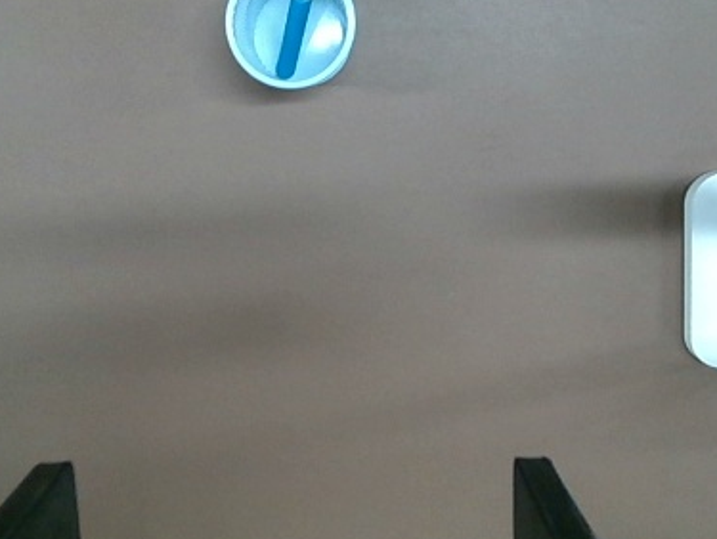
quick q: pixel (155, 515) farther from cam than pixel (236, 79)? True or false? True.
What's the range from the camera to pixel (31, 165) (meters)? 0.619 m.
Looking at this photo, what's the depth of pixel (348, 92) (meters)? 0.605 m.
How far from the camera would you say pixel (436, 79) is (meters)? 0.602 m.
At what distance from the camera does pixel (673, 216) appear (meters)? 0.630 m.
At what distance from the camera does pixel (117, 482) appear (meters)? 0.690 m.
